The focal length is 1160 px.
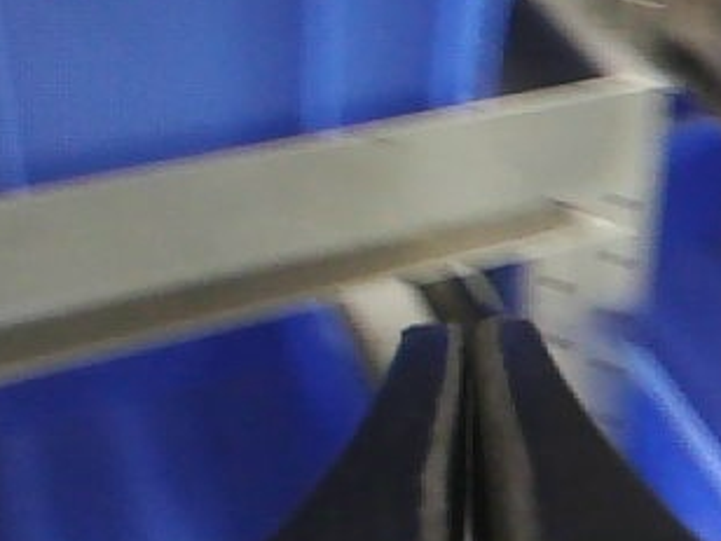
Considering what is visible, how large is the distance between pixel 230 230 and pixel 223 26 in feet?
0.346

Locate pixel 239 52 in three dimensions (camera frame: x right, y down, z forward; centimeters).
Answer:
(-5.4, -9.8, 51.8)

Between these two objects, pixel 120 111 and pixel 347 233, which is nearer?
pixel 120 111

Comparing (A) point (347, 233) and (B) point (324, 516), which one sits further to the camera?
(A) point (347, 233)

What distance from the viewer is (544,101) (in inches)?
22.65

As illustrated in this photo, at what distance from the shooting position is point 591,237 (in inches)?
26.32

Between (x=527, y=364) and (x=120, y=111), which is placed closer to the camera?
(x=527, y=364)

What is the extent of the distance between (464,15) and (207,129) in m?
0.133

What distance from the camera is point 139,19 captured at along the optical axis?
0.490 metres

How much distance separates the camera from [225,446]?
3.548 ft

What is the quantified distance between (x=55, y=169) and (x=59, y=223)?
2.6cm

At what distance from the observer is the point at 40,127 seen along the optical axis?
0.503 m

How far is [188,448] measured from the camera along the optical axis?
3.451ft

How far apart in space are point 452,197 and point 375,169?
52 millimetres

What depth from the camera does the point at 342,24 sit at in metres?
0.522

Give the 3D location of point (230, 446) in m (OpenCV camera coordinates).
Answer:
(-0.114, 0.154, 1.081)

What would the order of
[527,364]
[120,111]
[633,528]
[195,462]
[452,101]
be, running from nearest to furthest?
1. [633,528]
2. [527,364]
3. [120,111]
4. [452,101]
5. [195,462]

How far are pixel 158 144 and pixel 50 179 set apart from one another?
48mm

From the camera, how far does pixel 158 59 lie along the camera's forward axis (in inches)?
19.94

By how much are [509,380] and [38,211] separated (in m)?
0.450

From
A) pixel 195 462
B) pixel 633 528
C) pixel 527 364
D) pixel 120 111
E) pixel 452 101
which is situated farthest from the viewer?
pixel 195 462

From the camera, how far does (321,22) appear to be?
1.697ft

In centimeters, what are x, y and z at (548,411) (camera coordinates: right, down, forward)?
(1.5, 1.1, 9.6)
